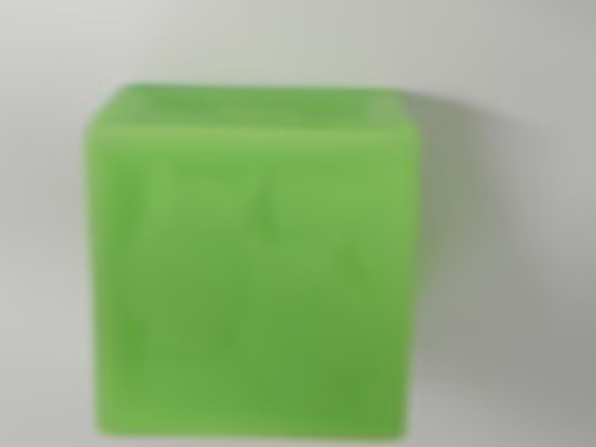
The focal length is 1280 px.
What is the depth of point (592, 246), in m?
0.266
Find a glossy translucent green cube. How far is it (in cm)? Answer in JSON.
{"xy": [251, 205], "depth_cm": 21.3}
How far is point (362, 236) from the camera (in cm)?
21.4
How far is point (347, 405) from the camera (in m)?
0.221
